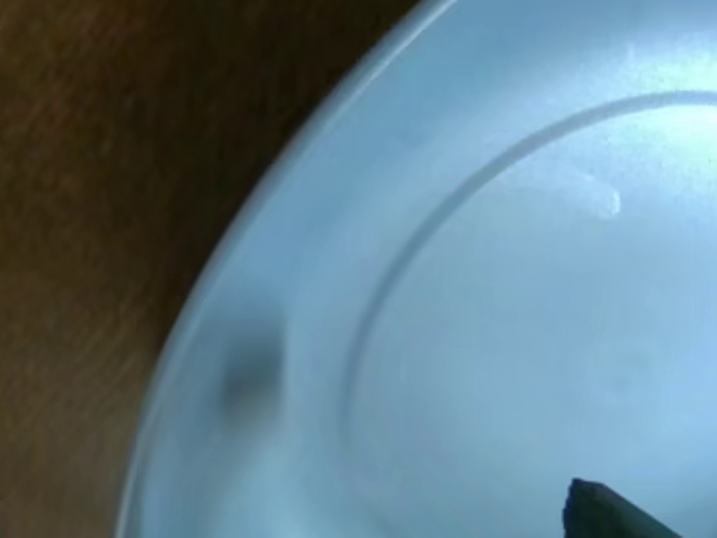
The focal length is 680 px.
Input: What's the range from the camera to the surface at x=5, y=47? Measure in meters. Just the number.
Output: 0.10
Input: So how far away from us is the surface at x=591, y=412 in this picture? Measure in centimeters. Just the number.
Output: 15
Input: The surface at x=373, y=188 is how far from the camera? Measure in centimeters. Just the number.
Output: 11
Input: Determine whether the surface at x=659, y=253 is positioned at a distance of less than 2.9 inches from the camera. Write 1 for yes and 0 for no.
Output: 0
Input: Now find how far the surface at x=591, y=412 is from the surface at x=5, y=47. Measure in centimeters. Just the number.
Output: 13
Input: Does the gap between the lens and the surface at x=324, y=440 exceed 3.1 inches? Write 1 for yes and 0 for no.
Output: 1
